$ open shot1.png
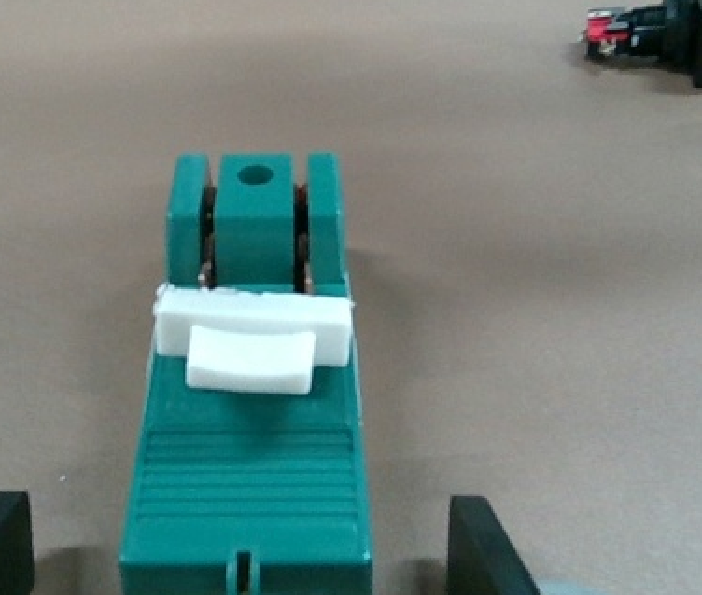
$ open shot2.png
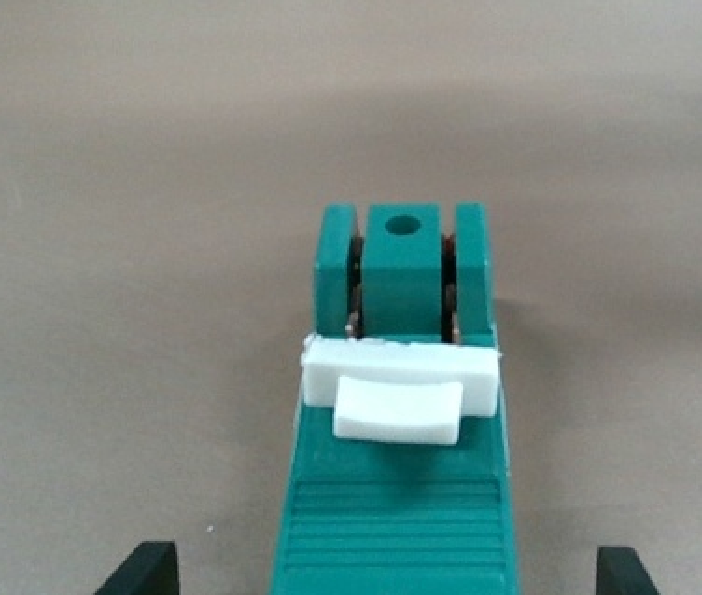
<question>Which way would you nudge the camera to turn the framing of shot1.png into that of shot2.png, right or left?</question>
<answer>left</answer>
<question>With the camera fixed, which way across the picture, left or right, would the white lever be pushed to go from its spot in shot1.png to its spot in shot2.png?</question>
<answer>right</answer>
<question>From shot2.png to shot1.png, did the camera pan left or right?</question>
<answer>right</answer>
